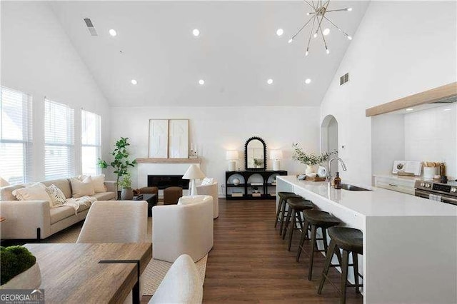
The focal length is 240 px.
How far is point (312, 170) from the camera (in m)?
4.281
